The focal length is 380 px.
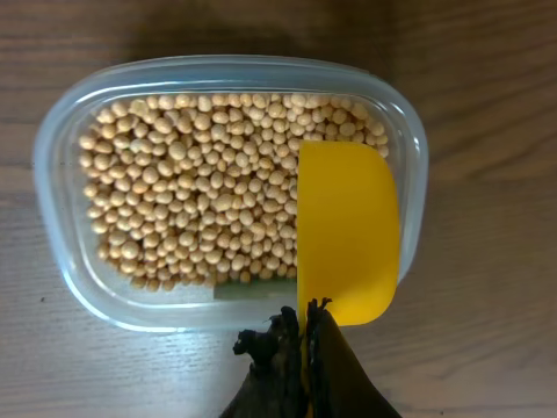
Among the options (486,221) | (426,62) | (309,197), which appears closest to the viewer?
(309,197)

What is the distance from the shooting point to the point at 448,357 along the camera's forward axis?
31.0 cm

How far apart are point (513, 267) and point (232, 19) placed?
26.5cm

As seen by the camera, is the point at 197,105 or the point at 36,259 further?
the point at 36,259

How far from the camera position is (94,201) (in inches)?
6.54

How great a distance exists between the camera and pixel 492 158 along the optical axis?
0.245 m

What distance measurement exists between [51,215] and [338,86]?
0.413 ft

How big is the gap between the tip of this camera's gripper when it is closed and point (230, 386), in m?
0.226

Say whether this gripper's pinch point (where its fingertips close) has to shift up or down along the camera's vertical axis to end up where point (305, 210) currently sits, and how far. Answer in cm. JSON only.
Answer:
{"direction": "up", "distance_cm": 3.4}

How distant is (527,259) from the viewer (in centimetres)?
28.1

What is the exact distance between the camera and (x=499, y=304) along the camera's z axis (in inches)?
11.59

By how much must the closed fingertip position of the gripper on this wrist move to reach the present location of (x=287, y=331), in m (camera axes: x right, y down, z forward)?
(-0.001, -0.006, -0.009)

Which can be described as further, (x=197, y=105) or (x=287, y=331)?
(x=197, y=105)

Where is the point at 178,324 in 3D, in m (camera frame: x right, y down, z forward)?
(-0.047, 0.054, 0.179)

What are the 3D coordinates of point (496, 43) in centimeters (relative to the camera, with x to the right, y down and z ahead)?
(13.0, -9.9, 21.8)

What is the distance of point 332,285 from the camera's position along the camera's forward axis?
4.36 inches

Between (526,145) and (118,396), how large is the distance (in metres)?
0.340

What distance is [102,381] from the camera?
0.904 ft

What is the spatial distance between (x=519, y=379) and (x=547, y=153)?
0.690 feet

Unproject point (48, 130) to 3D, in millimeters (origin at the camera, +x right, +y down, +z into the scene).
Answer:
(-84, -29, 140)

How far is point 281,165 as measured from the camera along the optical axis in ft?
0.587

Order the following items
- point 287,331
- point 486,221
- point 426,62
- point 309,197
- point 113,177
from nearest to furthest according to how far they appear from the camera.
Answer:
1. point 287,331
2. point 309,197
3. point 113,177
4. point 426,62
5. point 486,221

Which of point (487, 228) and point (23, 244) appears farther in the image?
point (487, 228)

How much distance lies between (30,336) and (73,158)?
0.541 feet

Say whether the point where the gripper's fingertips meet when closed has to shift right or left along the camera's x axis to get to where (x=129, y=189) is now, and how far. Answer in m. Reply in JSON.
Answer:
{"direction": "left", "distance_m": 0.070}

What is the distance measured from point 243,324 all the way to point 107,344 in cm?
13.6

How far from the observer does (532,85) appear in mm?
230
